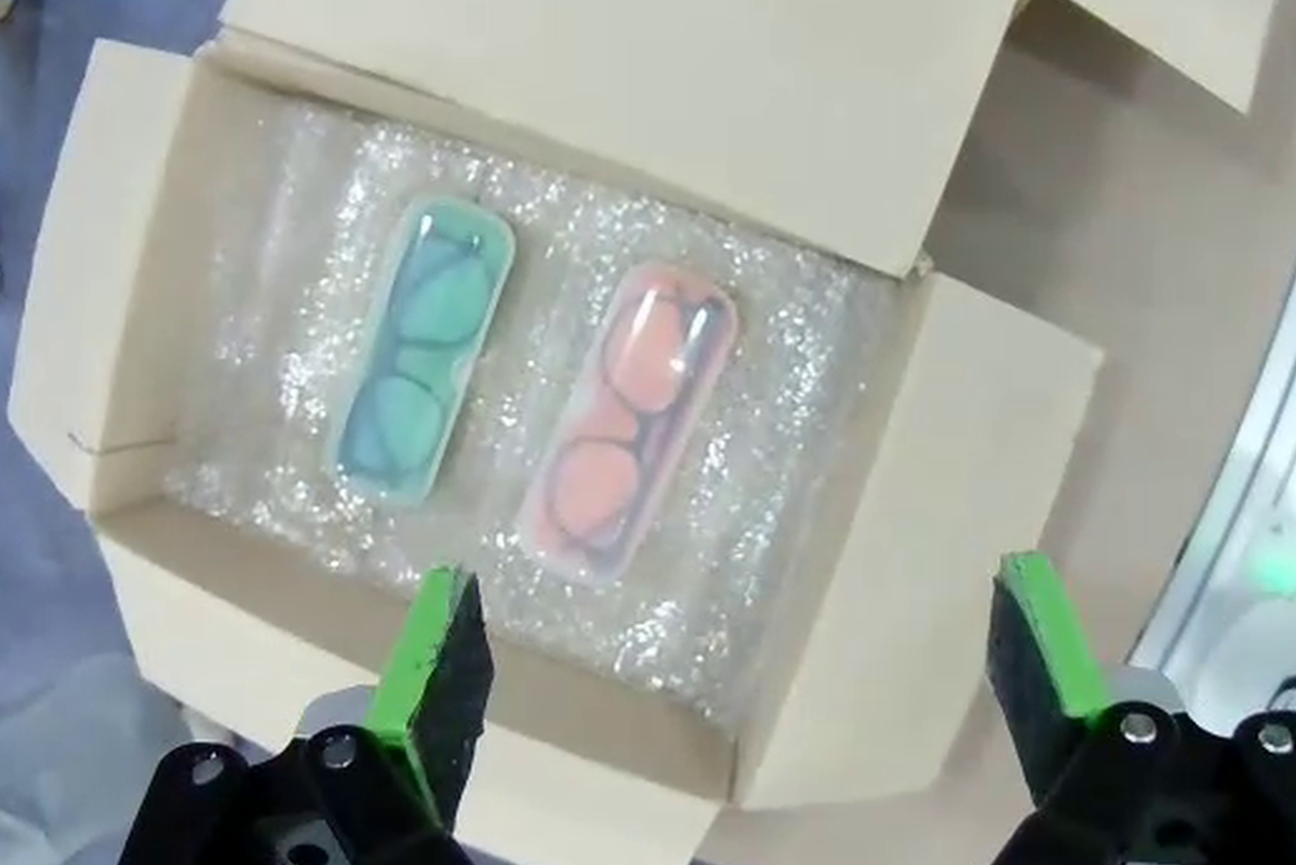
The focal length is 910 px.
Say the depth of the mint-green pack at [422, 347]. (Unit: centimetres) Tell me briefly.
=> Seen from the camera, the mint-green pack at [422, 347] lies at a depth of 46.1 cm.
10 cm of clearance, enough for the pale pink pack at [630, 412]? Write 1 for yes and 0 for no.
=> 1
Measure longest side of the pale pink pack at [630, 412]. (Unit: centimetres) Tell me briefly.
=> The physical length of the pale pink pack at [630, 412] comes to roughly 16.9 cm.
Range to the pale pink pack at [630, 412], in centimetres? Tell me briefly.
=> Looking through the camera, the pale pink pack at [630, 412] is about 45.8 cm away.
